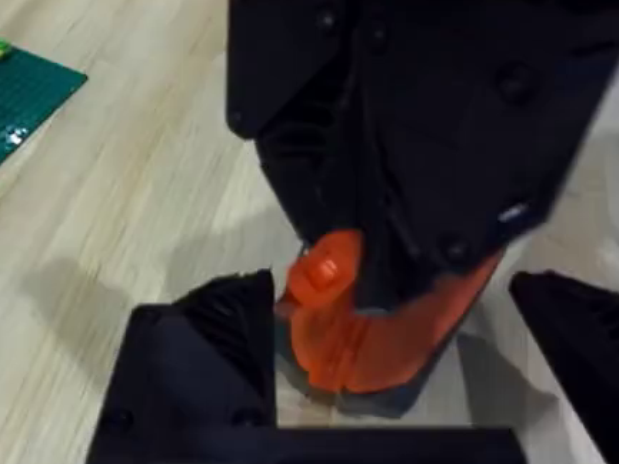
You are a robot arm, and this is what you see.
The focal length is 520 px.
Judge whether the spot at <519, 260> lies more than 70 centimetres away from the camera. no
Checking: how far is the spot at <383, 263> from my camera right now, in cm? 17.1 centimetres
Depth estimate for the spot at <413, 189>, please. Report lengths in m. 0.142 metres
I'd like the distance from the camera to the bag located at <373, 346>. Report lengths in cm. 19.8 centimetres
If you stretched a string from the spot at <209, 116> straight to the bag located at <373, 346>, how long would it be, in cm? 22.4 centimetres
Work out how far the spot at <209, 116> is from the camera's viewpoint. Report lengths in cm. 35.9 centimetres
